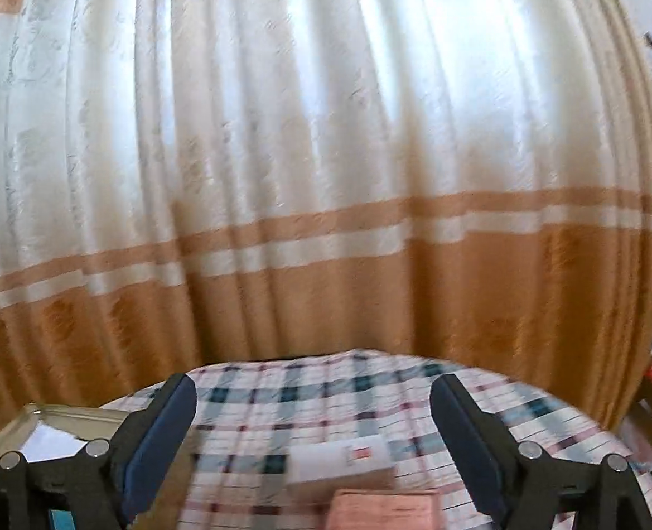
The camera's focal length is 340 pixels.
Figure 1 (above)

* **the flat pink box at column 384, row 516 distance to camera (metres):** 0.173
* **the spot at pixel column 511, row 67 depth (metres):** 0.433
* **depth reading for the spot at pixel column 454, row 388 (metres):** 0.098
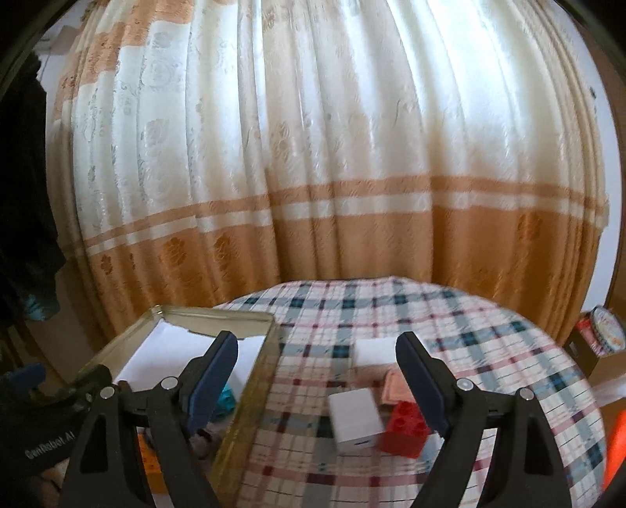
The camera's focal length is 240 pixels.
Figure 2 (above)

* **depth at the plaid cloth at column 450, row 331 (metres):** 0.265
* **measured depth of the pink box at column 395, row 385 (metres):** 0.194
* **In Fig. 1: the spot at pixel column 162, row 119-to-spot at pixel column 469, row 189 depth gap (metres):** 0.077
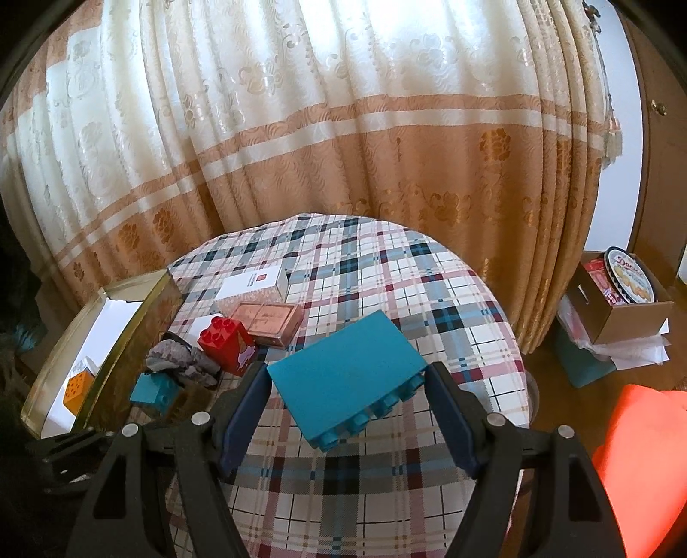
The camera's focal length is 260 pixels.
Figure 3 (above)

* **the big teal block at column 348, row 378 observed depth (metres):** 0.107
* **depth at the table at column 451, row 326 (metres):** 0.187
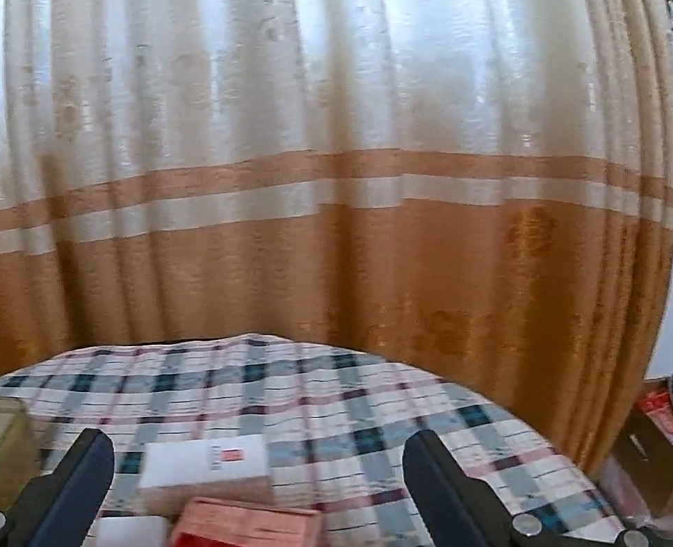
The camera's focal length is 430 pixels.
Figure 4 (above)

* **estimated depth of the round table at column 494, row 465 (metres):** 0.237
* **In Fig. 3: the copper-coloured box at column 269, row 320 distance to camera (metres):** 0.226
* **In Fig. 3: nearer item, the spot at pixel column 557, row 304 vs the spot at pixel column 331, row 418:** spot at pixel column 331, row 418
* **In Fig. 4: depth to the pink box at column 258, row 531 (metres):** 0.183
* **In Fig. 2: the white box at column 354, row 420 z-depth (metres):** 0.162
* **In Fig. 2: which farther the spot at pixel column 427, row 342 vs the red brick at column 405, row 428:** spot at pixel column 427, row 342
